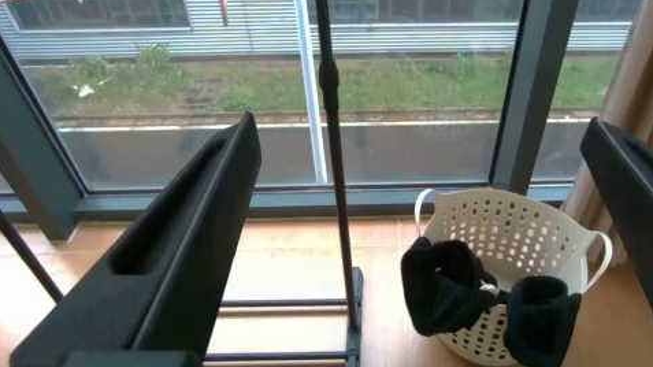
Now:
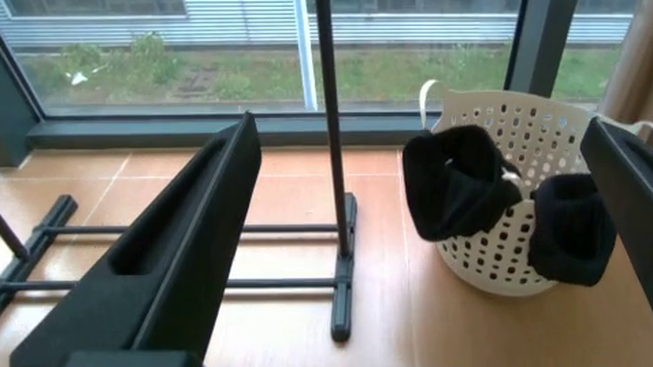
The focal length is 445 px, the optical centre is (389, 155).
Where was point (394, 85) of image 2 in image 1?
[396, 95]
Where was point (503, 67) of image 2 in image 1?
[503, 76]
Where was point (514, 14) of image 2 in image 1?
[514, 23]
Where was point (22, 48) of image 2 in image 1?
[29, 61]
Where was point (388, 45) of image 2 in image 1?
[389, 54]
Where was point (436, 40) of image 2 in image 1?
[436, 49]
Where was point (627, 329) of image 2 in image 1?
[626, 336]
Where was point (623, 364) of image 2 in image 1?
out of view
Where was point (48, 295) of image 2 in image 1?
hidden
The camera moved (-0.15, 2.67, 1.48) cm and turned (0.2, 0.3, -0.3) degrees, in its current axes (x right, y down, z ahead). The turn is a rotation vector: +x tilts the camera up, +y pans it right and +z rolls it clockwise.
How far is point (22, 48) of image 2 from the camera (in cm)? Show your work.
In image 1: (29, 61)
Lens distortion: too large to triangulate
Depth ≈ 109.0 cm
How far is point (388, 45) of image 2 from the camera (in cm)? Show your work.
In image 1: (389, 54)
Lens distortion: small
Without the rotation = (389, 54) rotated by (-0.2, -0.3, 0.3) degrees = (387, 56)
Shift in y = 56 - 45 = 11 px
Pixels from centre = 56 - 155 = -99 px
Depth = (focal length × move down - pixels from centre × move ahead) / shift = (445 × 2.67 - (-99) × 1.48) / 11 = (1188.15 - (-146.52)) / 11 = 1334.67 / 11 = 121.3 cm
